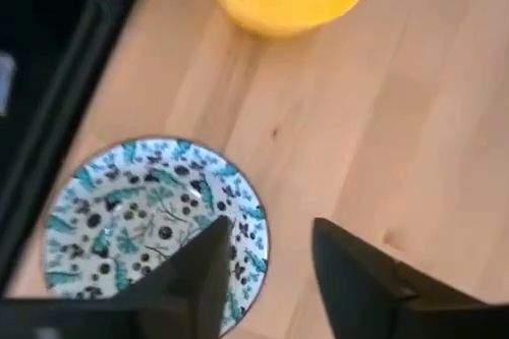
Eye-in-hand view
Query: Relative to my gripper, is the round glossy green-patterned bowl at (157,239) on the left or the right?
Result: left
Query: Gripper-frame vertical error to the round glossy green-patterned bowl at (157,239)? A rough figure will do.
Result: down: 53 mm
